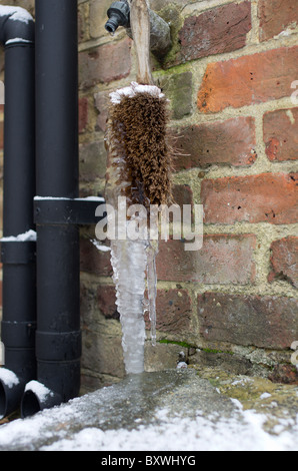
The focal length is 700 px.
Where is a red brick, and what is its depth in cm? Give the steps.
Position in the image: (209, 261)
Opposite edges: (157, 264), (252, 258)
Apparent size = √((252 - 157)² + (264 - 258)²) = 95 px
Real size ≈ 13.2 cm
Distance from the camera = focal length × real size / apparent size = 700 × 13.2 / 95 = 97.3 cm
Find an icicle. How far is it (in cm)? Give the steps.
Position in the image: (130, 299)
Opposite edges: (127, 241), (134, 373)
Apparent size = √((134 - 127)² + (373 - 241)²) = 132 px
Real size ≈ 18.0 cm
Distance from the camera = focal length × real size / apparent size = 700 × 18.0 / 132 = 95.5 cm
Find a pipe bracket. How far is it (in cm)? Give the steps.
Position in the image: (66, 210)
Opposite edges: (34, 211), (104, 203)
Apparent size = √((104 - 34)² + (211 - 203)²) = 70 px
Real size ≈ 10.3 cm
Distance from the camera = focal length × real size / apparent size = 700 × 10.3 / 70 = 103.0 cm
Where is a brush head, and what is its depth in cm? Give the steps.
Position in the image: (141, 144)
Opposite edges: (135, 84), (148, 206)
Apparent size = √((148 - 135)² + (206 - 84)²) = 123 px
Real size ≈ 15.8 cm
Distance from the camera = focal length × real size / apparent size = 700 × 15.8 / 123 = 89.9 cm
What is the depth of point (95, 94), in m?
1.118
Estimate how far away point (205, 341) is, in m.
0.977
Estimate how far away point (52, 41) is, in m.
1.022
